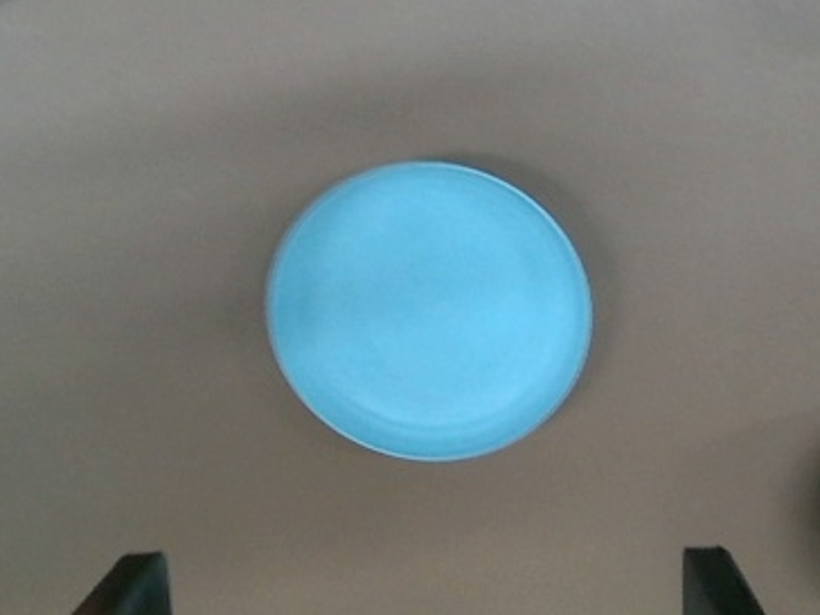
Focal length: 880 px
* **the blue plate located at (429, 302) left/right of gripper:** left
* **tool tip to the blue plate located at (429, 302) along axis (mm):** 401
